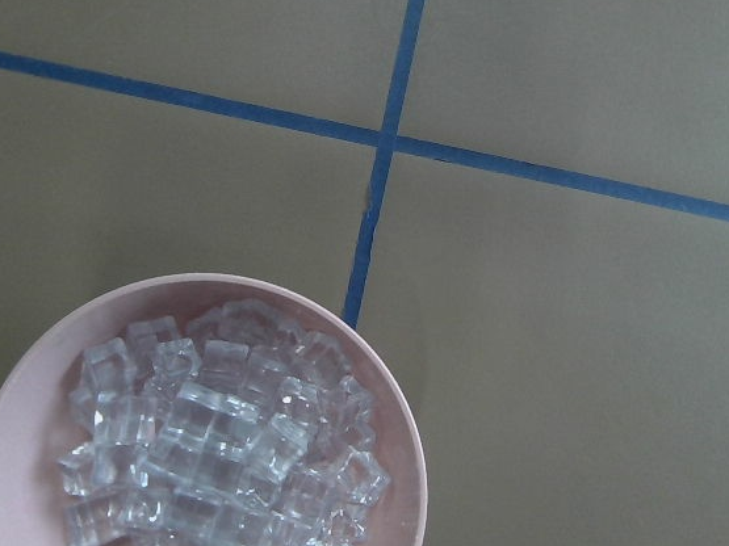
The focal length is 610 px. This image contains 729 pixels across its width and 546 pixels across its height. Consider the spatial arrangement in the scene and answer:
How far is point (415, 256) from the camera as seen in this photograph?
0.375 metres

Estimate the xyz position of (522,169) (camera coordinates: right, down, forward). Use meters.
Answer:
(0.099, -0.065, 0.376)

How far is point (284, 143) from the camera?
0.373m

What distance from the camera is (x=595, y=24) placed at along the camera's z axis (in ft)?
1.239

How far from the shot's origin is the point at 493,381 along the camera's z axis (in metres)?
0.376

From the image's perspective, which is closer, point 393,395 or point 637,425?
point 393,395

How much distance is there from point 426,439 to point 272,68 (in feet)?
0.810

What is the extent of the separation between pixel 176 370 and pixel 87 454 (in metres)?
0.064

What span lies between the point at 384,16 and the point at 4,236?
267mm

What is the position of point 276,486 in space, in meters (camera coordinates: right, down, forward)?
(-0.045, 0.109, 0.313)

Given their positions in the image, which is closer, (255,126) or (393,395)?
(393,395)

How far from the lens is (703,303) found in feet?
1.243

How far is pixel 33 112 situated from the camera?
1.215 feet

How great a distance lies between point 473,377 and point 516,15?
0.229m

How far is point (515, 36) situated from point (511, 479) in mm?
277

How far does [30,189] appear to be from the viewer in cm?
37.0

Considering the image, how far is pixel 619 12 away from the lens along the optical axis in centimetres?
37.8

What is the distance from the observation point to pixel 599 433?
37.7 centimetres

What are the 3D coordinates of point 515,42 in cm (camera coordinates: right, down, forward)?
(9.5, -14.5, 37.7)

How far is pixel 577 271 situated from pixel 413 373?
0.121 metres
